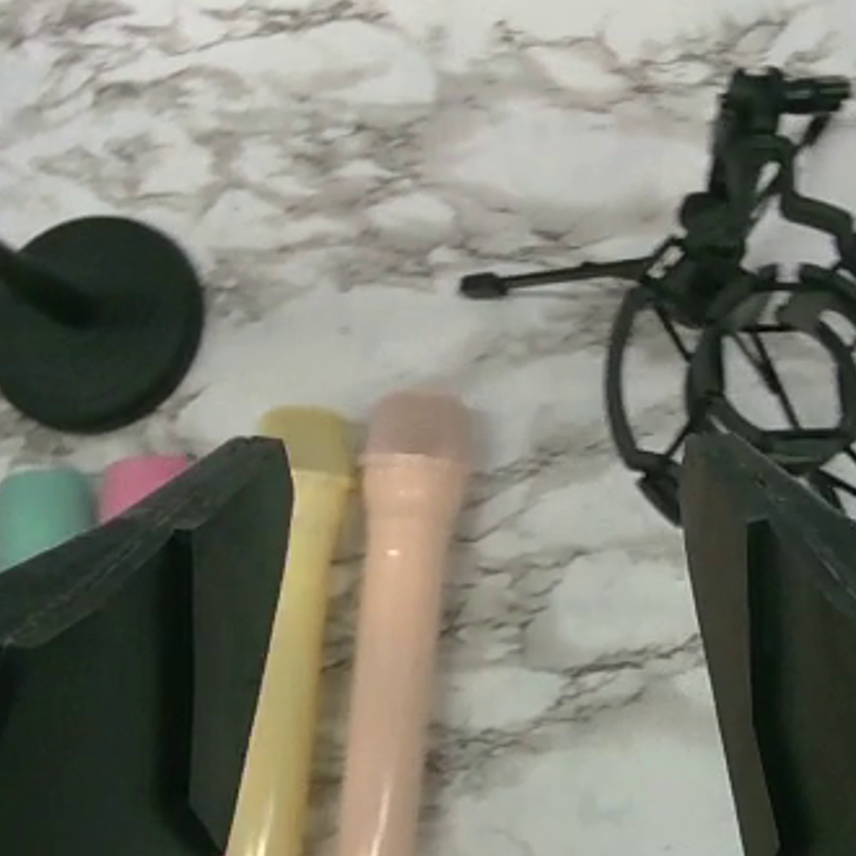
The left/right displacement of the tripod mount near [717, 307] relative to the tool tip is 5.9 centimetres to the right.
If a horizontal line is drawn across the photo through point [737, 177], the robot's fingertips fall below it.
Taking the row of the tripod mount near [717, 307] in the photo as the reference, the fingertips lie below it.
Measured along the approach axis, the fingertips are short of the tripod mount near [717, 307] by 10.3 centimetres.
